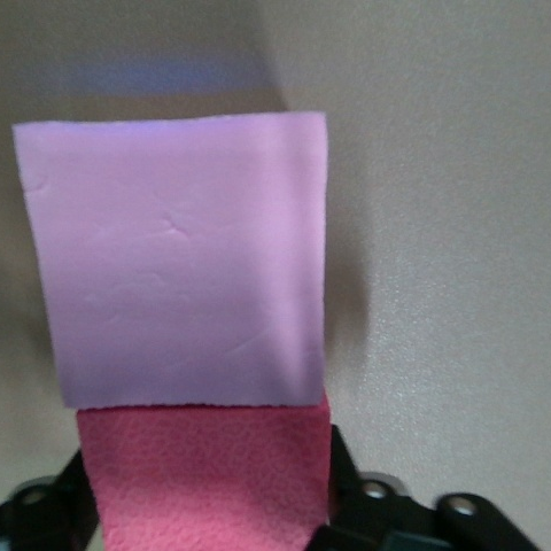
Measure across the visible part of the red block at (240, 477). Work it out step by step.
Physical size ≈ 5.8 cm
Opposite edges: (91, 485), (329, 473)
Size in the image = √((329 - 91)² + (485 - 473)²) = 238 px
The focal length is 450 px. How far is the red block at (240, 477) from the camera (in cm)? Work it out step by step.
Distance from the camera = focal length × physical size / size in the image = 450 × 5.8 / 238 = 11.0 cm
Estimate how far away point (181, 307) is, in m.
0.093
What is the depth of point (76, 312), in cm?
9.5
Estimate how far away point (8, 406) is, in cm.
17.6
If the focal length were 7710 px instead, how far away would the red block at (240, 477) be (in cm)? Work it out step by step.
Distance from the camera = focal length × physical size / size in the image = 7710 × 5.8 / 238 = 187.9 cm
